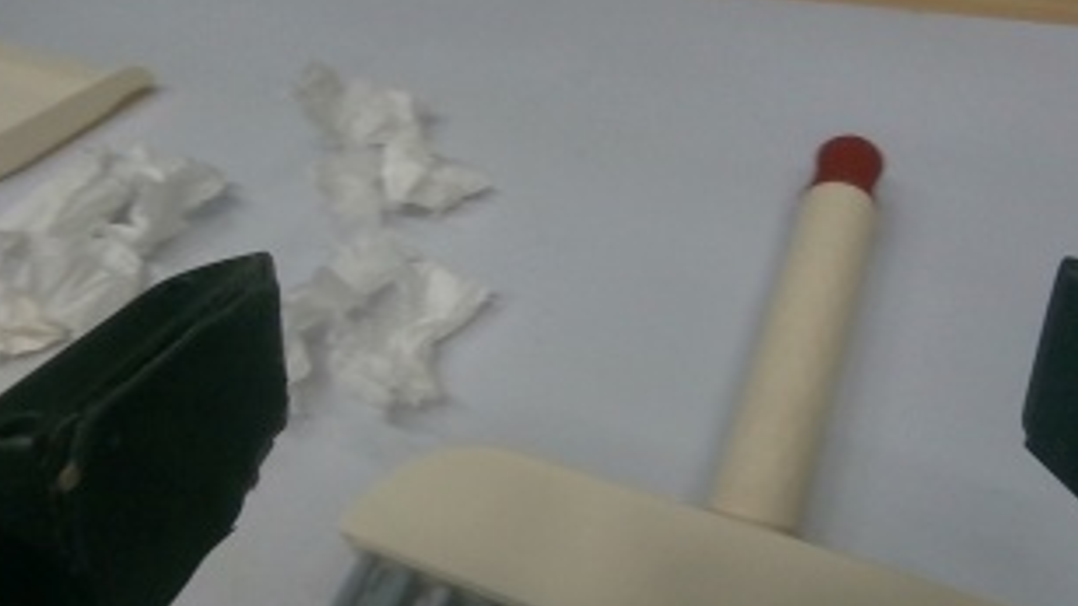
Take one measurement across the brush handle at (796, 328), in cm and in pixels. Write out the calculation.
Actual size ≈ 2.1 cm
Edge pixels: (764, 319), (841, 342)
Size in the image = √((841 − 764)² + (342 − 319)²) = 80 px
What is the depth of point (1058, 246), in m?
0.227
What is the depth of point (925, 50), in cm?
32.0
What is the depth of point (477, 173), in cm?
28.2
